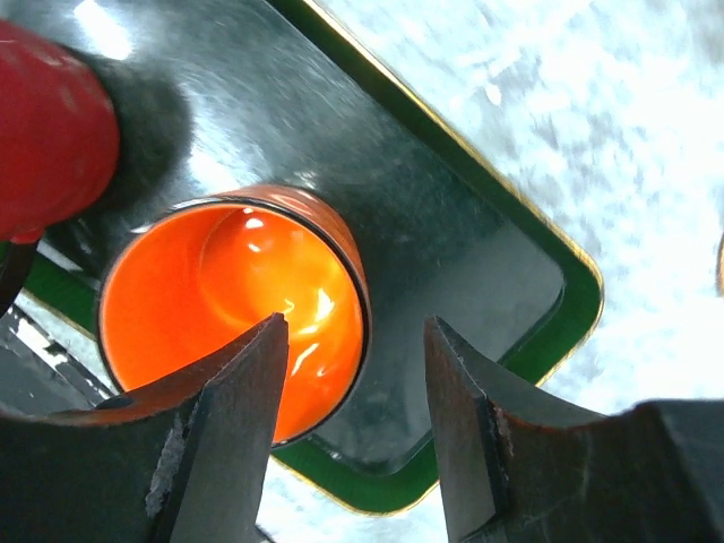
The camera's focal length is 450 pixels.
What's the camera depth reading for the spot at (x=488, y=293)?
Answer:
The camera is 23.5 centimetres from the spot at (x=488, y=293).
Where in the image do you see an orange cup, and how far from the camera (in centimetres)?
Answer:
(x=226, y=304), 19.8 centimetres
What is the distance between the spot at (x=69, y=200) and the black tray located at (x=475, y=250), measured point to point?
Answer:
About 18.4 centimetres apart.
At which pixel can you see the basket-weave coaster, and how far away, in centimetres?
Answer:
I don't see a basket-weave coaster.
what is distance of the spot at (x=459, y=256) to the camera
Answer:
Somewhere near 22.9 centimetres.
